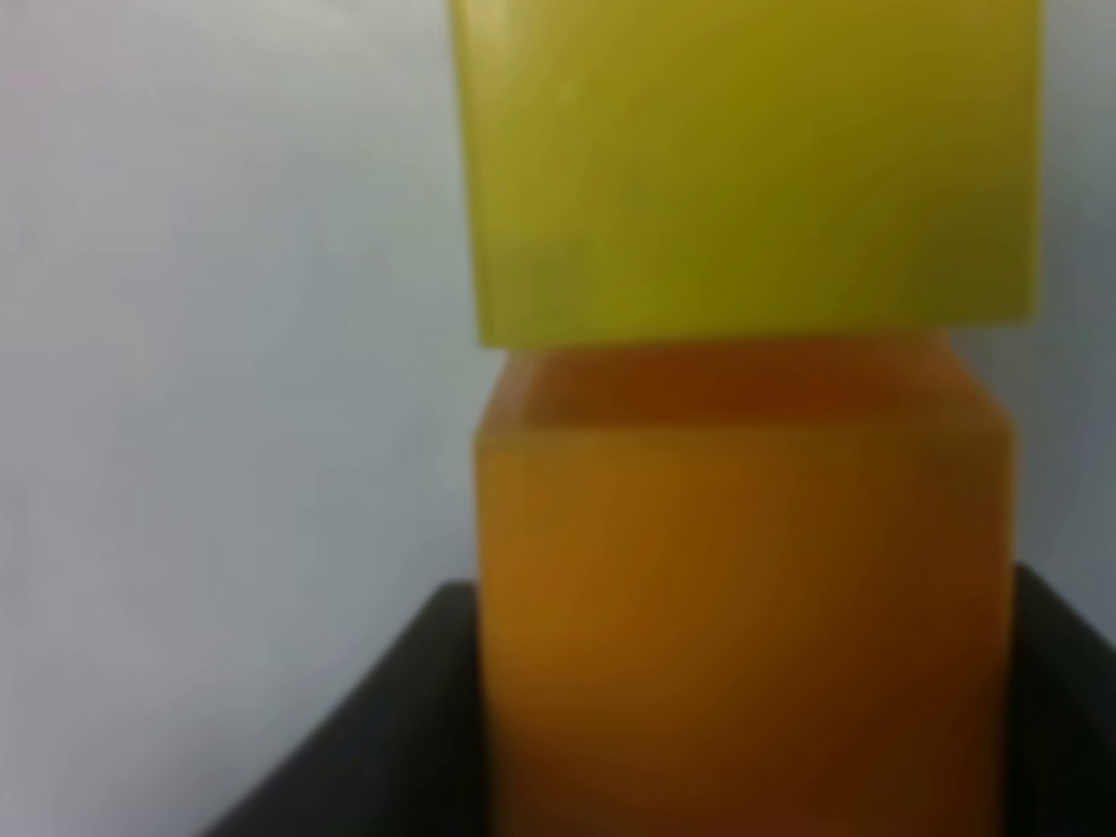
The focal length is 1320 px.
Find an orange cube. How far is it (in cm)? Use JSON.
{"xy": [745, 598], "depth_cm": 9.9}
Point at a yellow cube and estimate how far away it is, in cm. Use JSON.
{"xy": [745, 53], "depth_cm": 8.6}
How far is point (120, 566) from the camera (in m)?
0.133
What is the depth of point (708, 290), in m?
0.090
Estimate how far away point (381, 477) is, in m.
0.132
